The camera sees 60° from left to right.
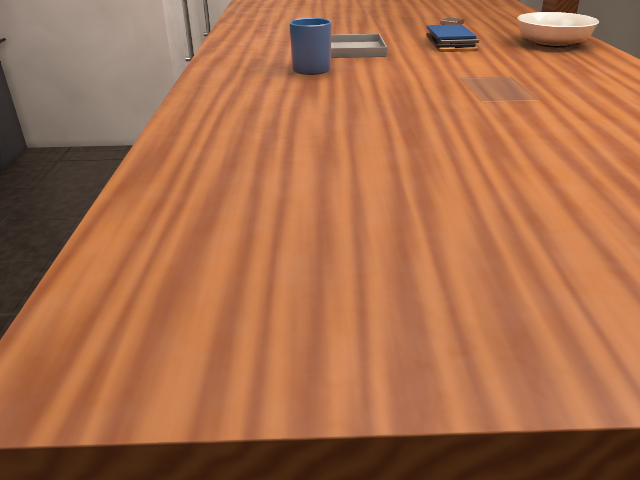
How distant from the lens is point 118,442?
0.368 m

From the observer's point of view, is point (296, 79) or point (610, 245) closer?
point (610, 245)

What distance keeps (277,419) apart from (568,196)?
0.461 m

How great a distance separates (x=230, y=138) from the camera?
830mm

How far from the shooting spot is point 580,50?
49.79 inches

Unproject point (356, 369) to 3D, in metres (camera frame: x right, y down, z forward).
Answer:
(0.028, 0.099, 0.421)

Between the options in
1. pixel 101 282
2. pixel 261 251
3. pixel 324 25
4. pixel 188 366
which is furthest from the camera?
pixel 324 25

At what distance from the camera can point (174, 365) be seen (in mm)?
428

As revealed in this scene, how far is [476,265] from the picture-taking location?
537 millimetres

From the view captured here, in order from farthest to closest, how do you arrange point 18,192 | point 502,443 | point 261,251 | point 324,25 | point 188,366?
point 18,192
point 324,25
point 261,251
point 188,366
point 502,443

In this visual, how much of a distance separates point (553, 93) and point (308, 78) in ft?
1.507

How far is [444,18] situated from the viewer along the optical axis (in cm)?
161.4

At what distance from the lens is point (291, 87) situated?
1.049m

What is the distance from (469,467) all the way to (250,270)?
0.261 metres

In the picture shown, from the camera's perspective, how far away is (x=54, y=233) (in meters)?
2.361

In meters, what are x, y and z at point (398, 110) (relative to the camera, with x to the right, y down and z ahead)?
(0.132, -0.218, 0.928)

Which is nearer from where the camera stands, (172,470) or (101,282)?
(172,470)

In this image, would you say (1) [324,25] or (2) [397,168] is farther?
(1) [324,25]

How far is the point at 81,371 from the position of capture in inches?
16.68

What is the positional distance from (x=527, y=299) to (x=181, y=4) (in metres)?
3.243

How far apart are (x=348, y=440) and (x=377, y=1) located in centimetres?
180.2

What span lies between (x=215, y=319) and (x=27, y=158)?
304.4cm

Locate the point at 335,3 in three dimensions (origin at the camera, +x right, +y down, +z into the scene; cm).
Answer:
(5.2, -79.9, 186.7)
